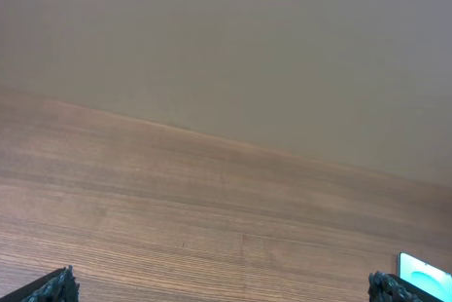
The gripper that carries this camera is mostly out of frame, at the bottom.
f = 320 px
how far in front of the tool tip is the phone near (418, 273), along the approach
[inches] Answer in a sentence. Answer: For the fingertips to be even with the phone near (418, 273), the arm must advance 9.1 inches.
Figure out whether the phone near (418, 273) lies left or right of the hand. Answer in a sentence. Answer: Relative to my fingers, the phone near (418, 273) is on my right.
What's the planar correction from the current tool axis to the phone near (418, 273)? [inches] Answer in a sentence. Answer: The alignment correction needed for the phone near (418, 273) in the gripper's own frame is 9.4 inches to the right and 8.4 inches down.
